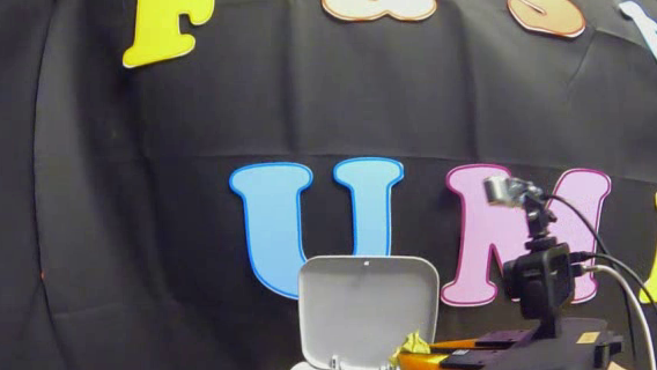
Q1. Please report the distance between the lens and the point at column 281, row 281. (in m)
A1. That's 0.731 meters.

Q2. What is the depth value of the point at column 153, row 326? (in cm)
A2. It's roughly 77.2 centimeters from the lens.

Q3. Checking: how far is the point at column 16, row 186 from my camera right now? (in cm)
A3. 59.4 centimeters from the camera.

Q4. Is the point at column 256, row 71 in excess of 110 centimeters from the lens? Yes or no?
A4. No

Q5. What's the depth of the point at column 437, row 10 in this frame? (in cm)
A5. 70.9 centimeters.

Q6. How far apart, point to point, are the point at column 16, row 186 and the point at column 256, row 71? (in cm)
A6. Roughly 59.7 centimeters.

